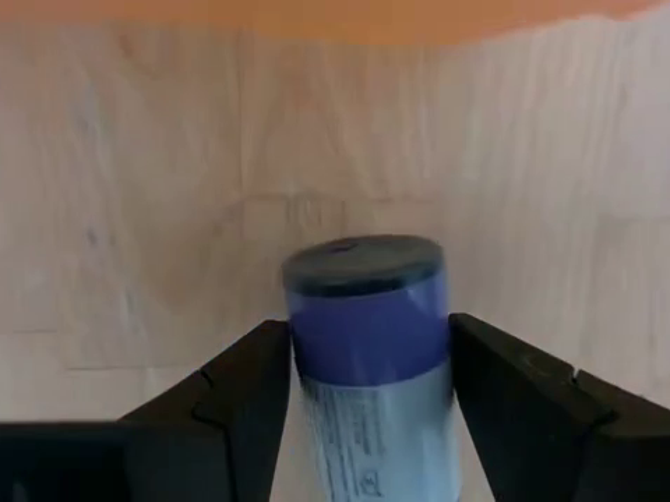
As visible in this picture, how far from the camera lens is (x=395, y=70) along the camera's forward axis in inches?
4.01

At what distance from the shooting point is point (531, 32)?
0.104 metres

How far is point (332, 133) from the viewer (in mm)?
103

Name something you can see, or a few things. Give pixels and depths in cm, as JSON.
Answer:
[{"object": "small food coloring bottle", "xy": [370, 366], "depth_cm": 8.5}]

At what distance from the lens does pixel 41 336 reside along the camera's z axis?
0.108 metres

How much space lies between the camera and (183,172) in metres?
0.103

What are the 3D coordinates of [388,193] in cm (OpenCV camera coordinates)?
(1.3, -1.4, 10.8)

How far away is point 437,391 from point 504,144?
0.060 m

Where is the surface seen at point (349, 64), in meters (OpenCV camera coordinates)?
(0.003, -0.042, 0.100)

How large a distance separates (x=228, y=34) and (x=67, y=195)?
0.051 m

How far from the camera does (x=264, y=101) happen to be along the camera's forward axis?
10.1 centimetres

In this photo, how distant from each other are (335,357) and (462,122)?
0.205 feet

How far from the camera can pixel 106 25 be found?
0.094 m

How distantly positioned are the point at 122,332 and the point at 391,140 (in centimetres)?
8.0

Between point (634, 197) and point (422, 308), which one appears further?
point (634, 197)

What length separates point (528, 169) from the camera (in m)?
0.111

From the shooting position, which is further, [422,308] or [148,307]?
[148,307]
